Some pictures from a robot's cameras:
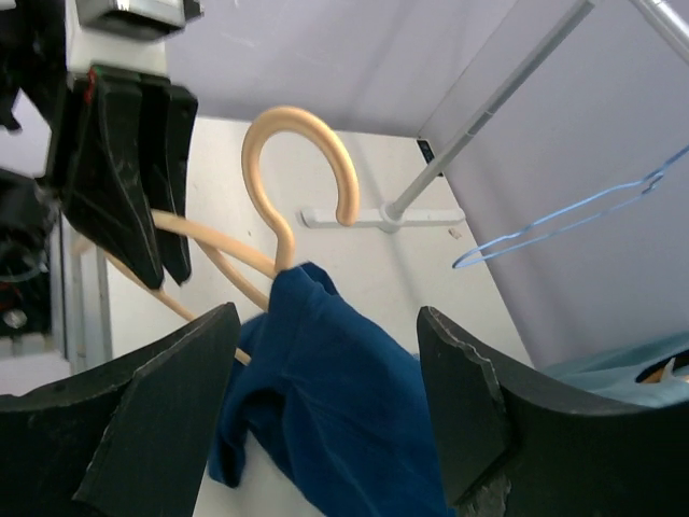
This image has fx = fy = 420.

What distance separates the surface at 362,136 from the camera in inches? 36.5
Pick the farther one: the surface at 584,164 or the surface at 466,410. surface at 584,164
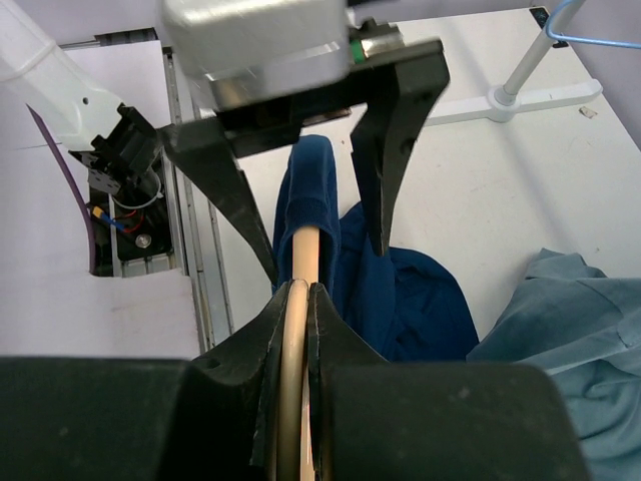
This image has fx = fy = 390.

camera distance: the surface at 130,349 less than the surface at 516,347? nope
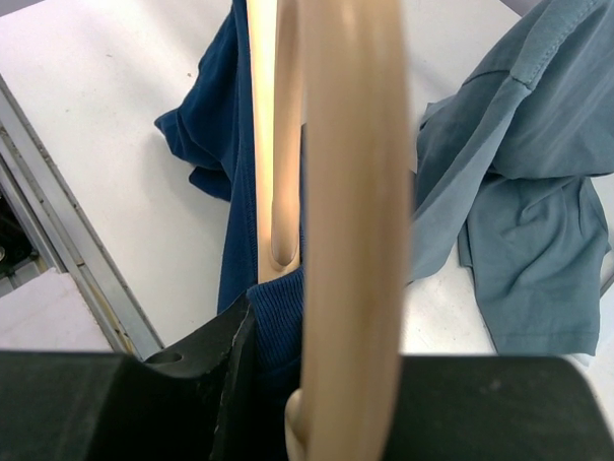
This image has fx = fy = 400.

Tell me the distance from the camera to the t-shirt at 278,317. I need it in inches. 3.7
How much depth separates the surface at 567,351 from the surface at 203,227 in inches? 3.1
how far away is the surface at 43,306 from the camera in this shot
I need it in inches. 16.1
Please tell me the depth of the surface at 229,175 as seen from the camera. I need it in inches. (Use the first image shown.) 28.6
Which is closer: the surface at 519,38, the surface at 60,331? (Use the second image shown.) surface at 60,331
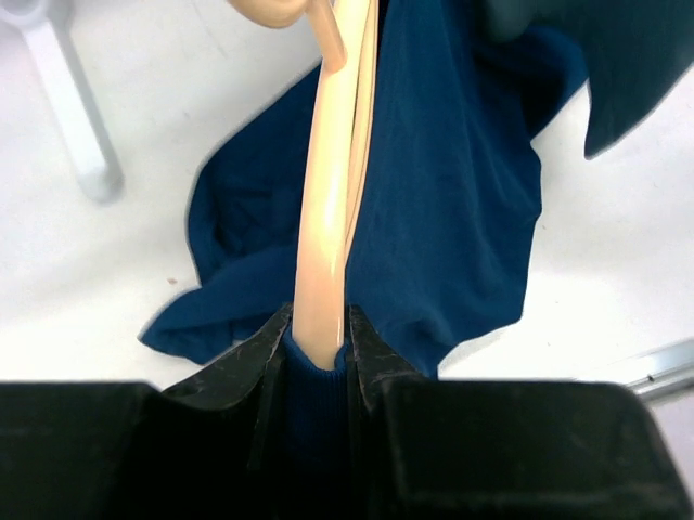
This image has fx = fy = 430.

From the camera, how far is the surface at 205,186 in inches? 14.4
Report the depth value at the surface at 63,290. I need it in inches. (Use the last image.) 15.9
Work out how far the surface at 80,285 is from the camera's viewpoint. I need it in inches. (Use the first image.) 21.6
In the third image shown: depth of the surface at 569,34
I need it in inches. 8.2
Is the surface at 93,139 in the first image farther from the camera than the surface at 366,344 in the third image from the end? yep
